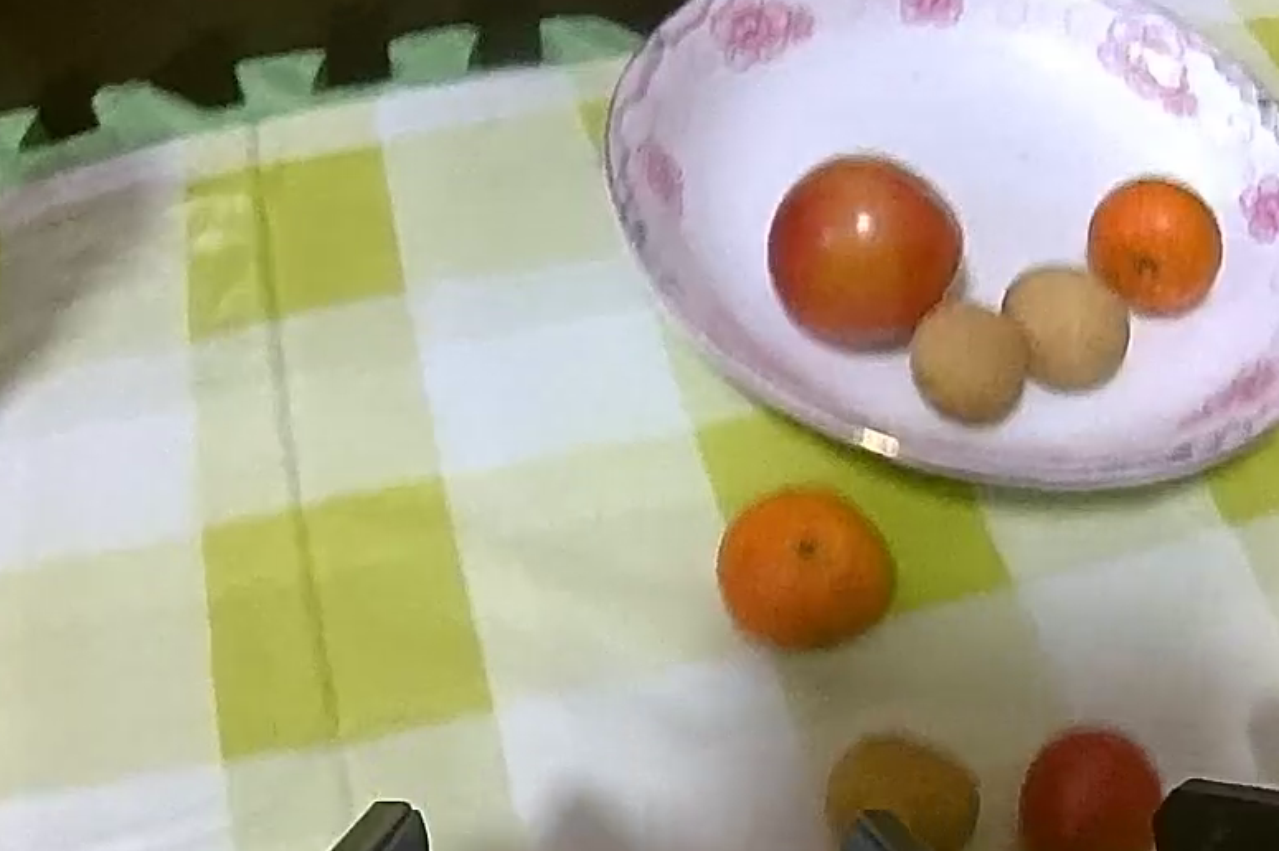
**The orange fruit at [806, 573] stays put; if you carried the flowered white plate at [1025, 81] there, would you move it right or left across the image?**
left

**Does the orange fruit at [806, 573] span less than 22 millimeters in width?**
No.

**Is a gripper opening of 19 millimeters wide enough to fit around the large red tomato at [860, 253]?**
No.

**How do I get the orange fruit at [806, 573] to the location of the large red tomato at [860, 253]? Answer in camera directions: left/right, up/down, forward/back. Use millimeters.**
15 to the right / 67 up / 17 forward

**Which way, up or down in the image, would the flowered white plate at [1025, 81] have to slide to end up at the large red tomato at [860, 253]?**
down

